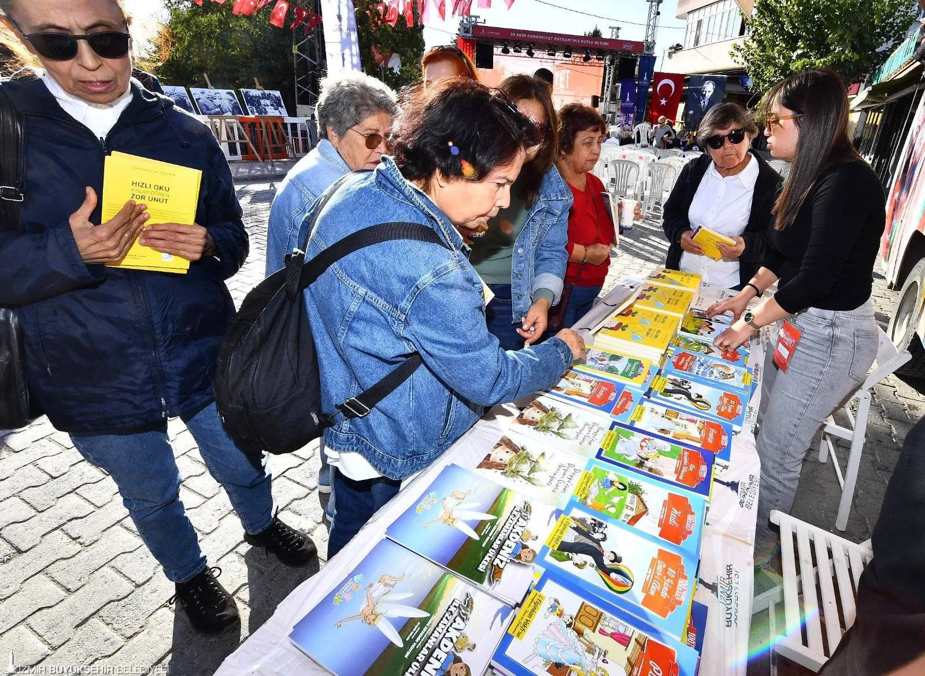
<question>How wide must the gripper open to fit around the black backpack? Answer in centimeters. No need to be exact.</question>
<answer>27 cm</answer>
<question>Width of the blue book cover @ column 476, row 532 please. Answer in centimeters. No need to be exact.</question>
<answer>19 cm</answer>
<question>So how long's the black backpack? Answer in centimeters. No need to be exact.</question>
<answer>47 cm</answer>
